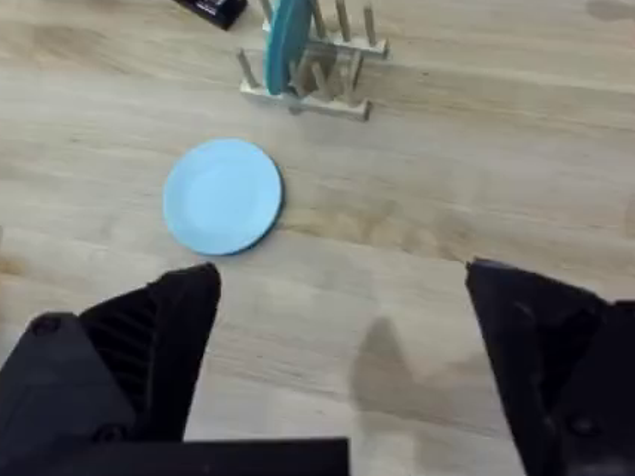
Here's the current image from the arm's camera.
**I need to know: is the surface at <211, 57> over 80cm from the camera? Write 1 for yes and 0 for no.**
0

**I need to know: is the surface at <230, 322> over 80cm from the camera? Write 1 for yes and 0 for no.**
0

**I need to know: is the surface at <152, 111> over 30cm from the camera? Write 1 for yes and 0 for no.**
1

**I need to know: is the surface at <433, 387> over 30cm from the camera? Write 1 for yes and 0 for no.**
1

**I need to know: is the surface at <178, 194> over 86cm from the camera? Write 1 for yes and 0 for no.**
0

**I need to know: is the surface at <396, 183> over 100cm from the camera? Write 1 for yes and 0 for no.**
0

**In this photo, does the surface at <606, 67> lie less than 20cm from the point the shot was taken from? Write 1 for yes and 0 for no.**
0

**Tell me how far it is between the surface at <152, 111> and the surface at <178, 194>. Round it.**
Approximately 10cm.

